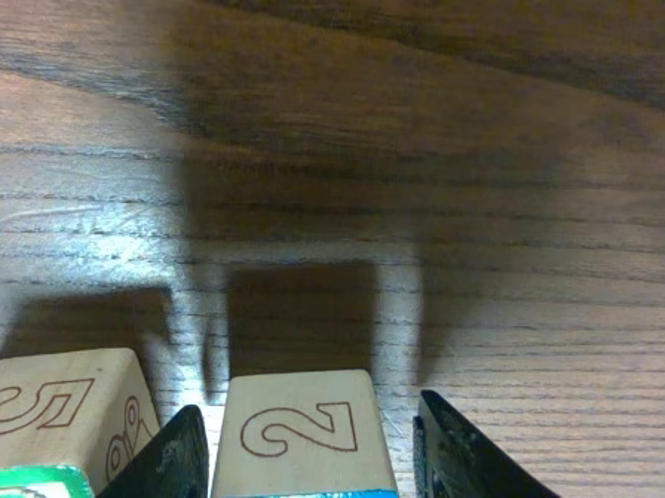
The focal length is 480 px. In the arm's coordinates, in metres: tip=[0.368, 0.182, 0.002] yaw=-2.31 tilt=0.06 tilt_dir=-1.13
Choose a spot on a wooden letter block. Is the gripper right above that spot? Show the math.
Wooden letter block: at (305, 480)
Where the gripper would land: (296, 441)
Gap right in the image ≈ 0.001 m
Gap up in the image ≈ 0.008 m (as if seen from straight overhead; perspective puts the point's pixel below the landing spot)
Image right, in the arm's axes = (cos(yaw), sin(yaw)) = (cos(-2.31), sin(-2.31)) = (-0.674, -0.739)
Image up, in the arm's axes = (-sin(yaw), cos(yaw)) = (0.739, -0.674)
Move = gap right · image right + gap up · image up = 0.001 · (-0.674, -0.739) + 0.008 · (0.739, -0.674) = (0.005, -0.006) m
Goal = tip + move = (0.368, 0.182) + (0.005, -0.006) = (0.373, 0.176) m
Length of the move = √(0.005² + (-0.006)²) = 0.008 m
Lined up (within 0.02 m)? 0.008 < 0.02, so yes
